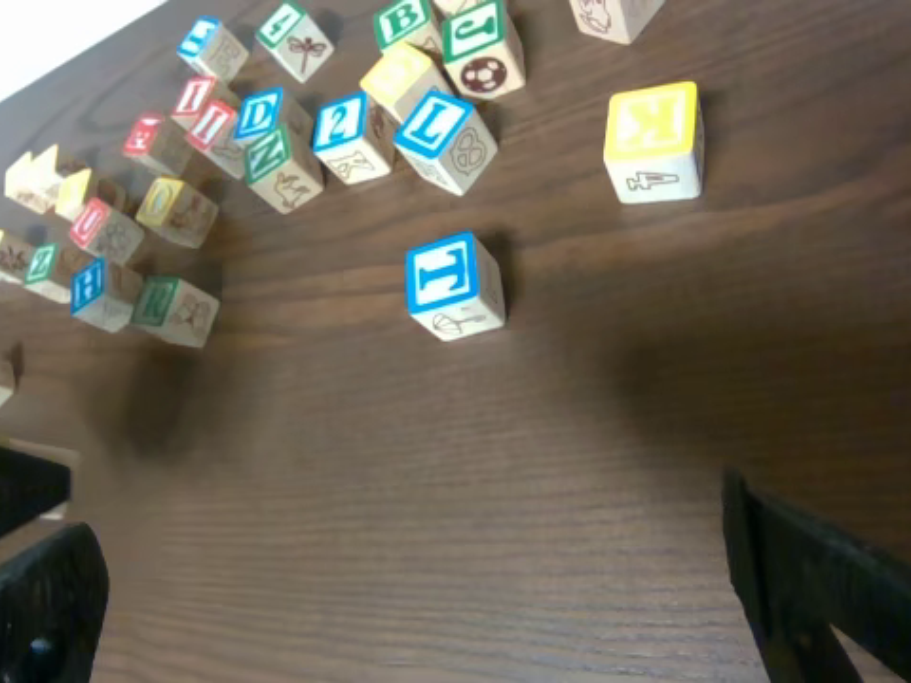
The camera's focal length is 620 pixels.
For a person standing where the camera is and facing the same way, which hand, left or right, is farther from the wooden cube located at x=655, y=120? left
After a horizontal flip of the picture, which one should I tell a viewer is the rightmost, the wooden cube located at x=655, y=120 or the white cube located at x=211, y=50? the white cube
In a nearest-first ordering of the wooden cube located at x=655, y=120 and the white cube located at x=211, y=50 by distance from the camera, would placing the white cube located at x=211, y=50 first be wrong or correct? wrong
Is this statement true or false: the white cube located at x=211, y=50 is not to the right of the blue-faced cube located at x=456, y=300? true
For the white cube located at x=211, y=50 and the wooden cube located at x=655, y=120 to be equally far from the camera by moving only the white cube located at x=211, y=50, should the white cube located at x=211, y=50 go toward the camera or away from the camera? toward the camera
